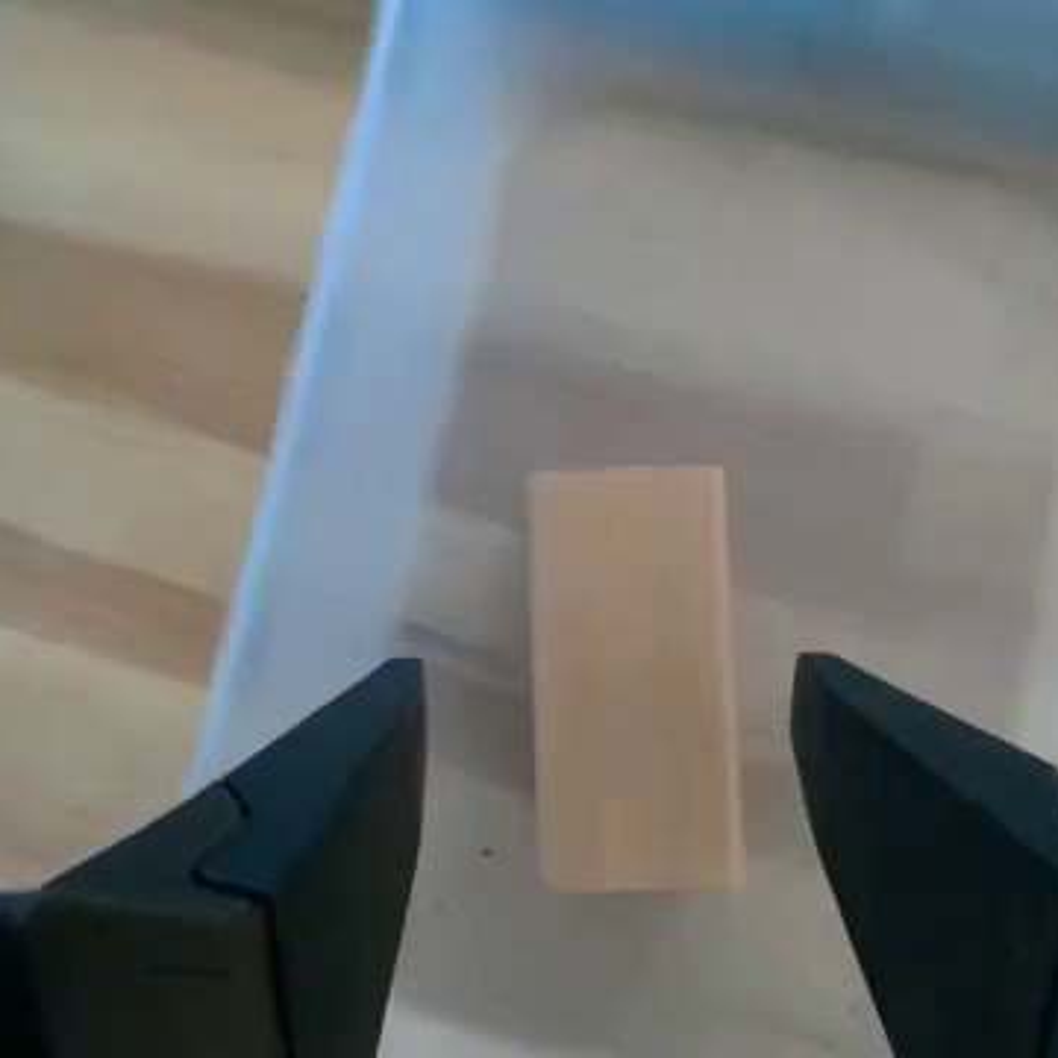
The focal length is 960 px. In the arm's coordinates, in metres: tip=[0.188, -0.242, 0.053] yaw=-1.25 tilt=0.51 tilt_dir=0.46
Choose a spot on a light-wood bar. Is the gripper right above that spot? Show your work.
Light-wood bar: at (627, 680)
Going straight down, the gripper lands at: (618, 687)
Offset right in the image ≈ 0.002 m
Offset up in the image ≈ 0.002 m
Image right, in the arm's axes = (cos(yaw), sin(yaw)) = (cos(-1.25), sin(-1.25)) = (0.315, -0.949)
Image up, in the arm's axes = (-sin(yaw), cos(yaw)) = (0.949, 0.315)
Move = offset right × image right + offset up × image up = 0.002 × (0.315, -0.949) + 0.002 × (0.949, 0.315) = (0.003, -0.001) m
Goal = tip + move = (0.188, -0.242) + (0.003, -0.001) = (0.191, -0.243) m
Distance to move = √(0.003² + (-0.001)²) = 0.003 m
Lined up (within 0.02 m)? 0.003 < 0.02, so yes
